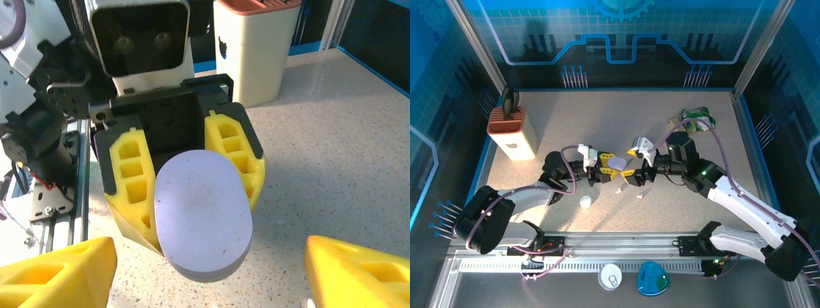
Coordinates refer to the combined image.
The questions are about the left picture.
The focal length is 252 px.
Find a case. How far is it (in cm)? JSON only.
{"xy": [202, 212], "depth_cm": 10.2}
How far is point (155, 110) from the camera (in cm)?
15.6
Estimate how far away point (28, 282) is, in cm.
6.9
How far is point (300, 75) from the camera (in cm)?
64.5
